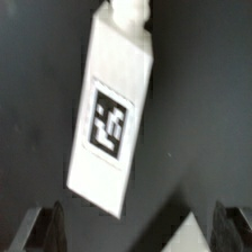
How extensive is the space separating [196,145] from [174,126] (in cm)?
2.0

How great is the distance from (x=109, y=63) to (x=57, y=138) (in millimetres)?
67

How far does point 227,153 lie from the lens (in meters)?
0.148

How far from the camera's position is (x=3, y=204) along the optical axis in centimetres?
15.4

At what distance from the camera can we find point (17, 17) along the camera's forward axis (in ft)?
0.439

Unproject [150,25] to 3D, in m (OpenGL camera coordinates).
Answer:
(0.017, 0.042, -0.134)

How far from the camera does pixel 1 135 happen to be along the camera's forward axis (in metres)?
0.146

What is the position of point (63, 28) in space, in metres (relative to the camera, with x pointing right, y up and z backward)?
(-0.048, 0.041, -0.135)

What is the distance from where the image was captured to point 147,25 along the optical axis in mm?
134

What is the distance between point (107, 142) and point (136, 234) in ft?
0.229

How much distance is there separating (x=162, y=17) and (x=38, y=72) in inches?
3.87

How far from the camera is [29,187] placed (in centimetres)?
15.2

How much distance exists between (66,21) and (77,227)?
3.84 inches

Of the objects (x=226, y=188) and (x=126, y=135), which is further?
(x=226, y=188)

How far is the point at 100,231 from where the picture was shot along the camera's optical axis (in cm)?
15.8

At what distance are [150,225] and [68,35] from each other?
4.40 inches

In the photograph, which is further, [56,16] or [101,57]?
[56,16]

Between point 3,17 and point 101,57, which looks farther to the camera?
point 3,17

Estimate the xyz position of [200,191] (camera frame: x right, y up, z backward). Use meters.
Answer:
(0.063, -0.033, -0.153)

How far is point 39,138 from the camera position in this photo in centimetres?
14.6

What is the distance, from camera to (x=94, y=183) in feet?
0.381
